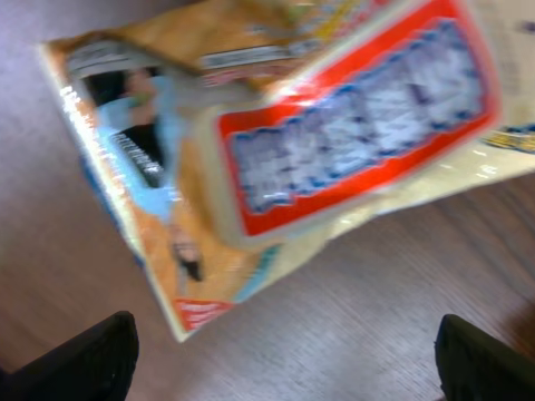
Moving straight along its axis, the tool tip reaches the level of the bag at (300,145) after 0.047 metres.
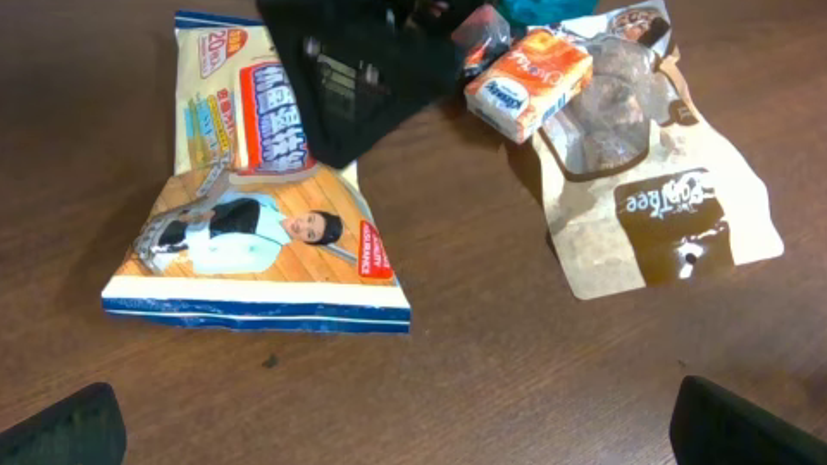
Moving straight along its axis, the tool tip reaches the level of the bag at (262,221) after 0.165 metres.
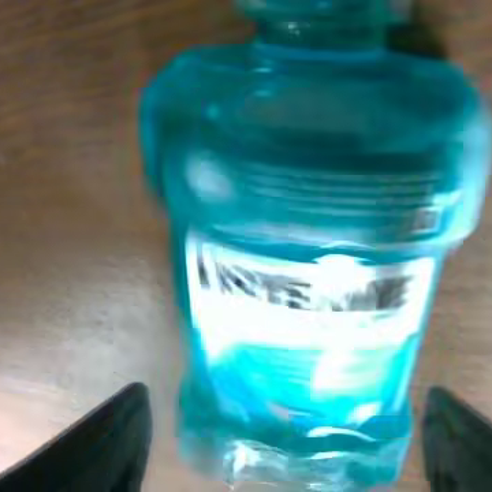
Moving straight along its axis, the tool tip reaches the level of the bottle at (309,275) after 0.011 metres.
